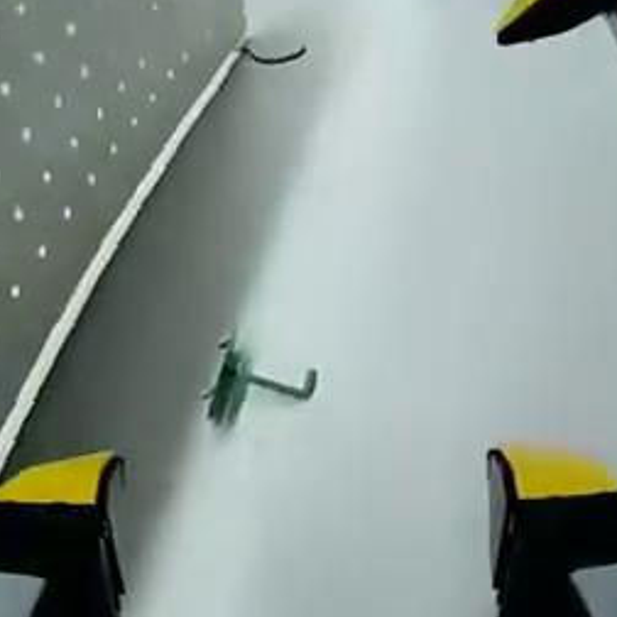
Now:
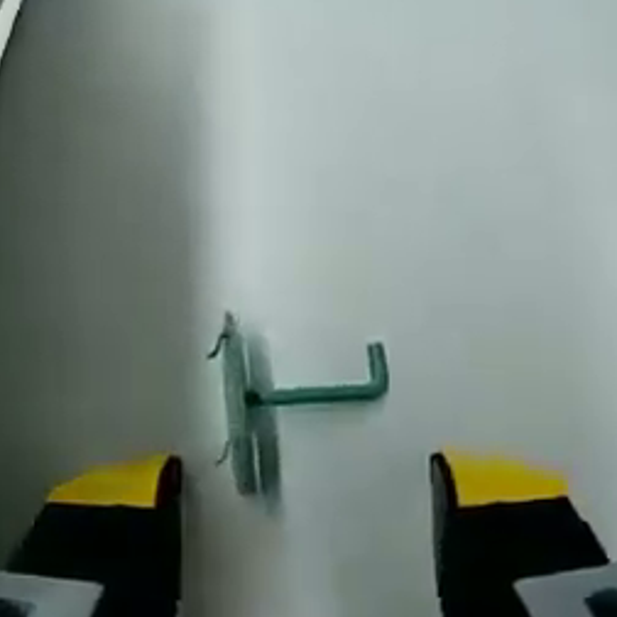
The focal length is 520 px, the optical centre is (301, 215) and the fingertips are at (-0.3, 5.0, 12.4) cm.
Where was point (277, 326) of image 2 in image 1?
[270, 343]
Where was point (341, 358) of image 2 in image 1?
[293, 371]
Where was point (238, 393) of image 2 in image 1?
[227, 361]
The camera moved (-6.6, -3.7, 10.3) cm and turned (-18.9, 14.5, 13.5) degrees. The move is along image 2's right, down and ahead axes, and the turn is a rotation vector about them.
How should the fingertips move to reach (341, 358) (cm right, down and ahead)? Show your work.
In image 1: (293, 371)
Lens distortion: small
Without the rotation = (293, 371) rotated by (18.9, -14.5, -13.5) degrees = (178, 211)
Disparity in x = 178 - 341 = -163 px
Pixels from centre = 178 - 301 = -123 px
Depth = (focal length · move right - pixels from centre · move ahead) / disparity = (520 · (-6.6) - (-123) · 10.3) / (-163) = (-3432 - (-1266.9)) / (-163) = -2165.1 / (-163) = 13.3 cm
Right of the camera ≈ 1.1 cm
Down from the camera ≈ 3.8 cm
Offset = (right, down, depth) - fingertips = (1.1, 3.8, 13.3) - (-0.3, 5.0, 12.4) = (1.4, -1.2, 0.9) cm
Would the fingertips close on that exact spot? maybe
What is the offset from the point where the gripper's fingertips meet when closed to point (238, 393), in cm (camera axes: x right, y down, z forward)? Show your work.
In image 1: (227, 361)
Lens distortion: small
Without the rotation = (227, 361) rotated by (18.9, -14.5, -13.5) degrees = (109, 219)
Disparity in y = 219 - 393 = -174 px
Pixels from centre = 219 - 215 = 4 px
Depth = (focal length · move down - pixels from centre · move ahead) / disparity = (520 · (-3.7) - 4 · 10.3) / (-174) = (-1924 - 41.2) / (-174) = -1965.2 / (-174) = 11.3 cm
Right of the camera ≈ -1.4 cm
Down from the camera ≈ 4.1 cm
Offset = (right, down, depth) - fingertips = (-1.4, 4.1, 11.3) - (-0.3, 5.0, 12.4) = (-1.1, -0.9, -1.1) cm
Would the fingertips close on that exact spot? yes
